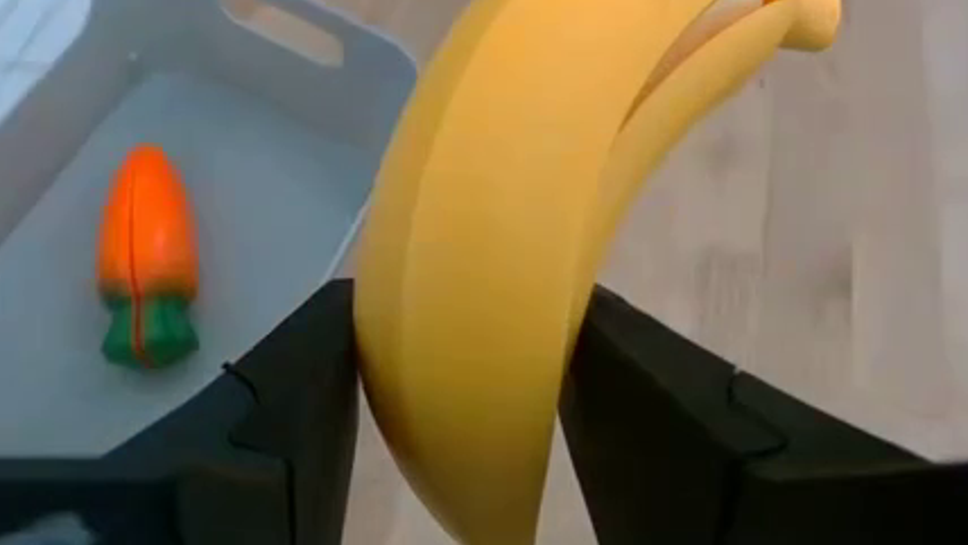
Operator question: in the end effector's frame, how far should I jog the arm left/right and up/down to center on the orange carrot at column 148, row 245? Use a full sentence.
The alignment correction needed for the orange carrot at column 148, row 245 in gripper coordinates is 3.9 in to the left and 2.4 in down.
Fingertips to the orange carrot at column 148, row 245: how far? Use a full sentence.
The orange carrot at column 148, row 245 is located 7.4 in from the end effector's fingertips.
